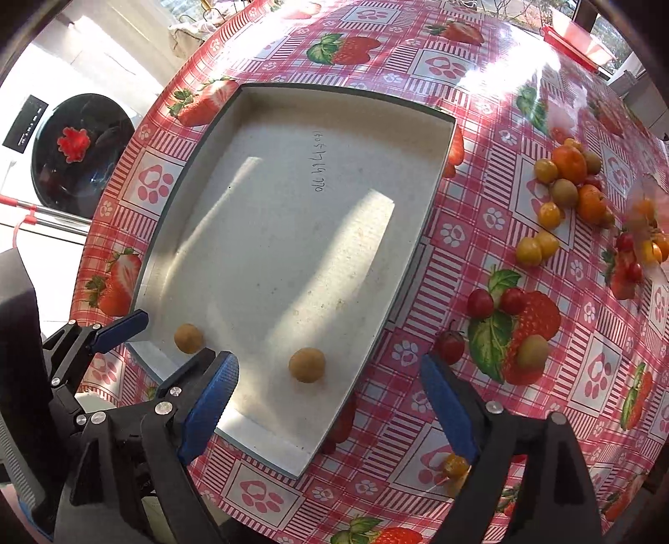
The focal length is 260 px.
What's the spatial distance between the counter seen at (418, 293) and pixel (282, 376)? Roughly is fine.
Roughly 12 cm in a straight line.
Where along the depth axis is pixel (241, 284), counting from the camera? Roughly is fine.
It's roughly 20 cm from the lens.
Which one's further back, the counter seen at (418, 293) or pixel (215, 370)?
The more distant is the counter seen at (418, 293).
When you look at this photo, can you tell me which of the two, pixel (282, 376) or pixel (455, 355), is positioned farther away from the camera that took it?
Pixel (282, 376) is further.
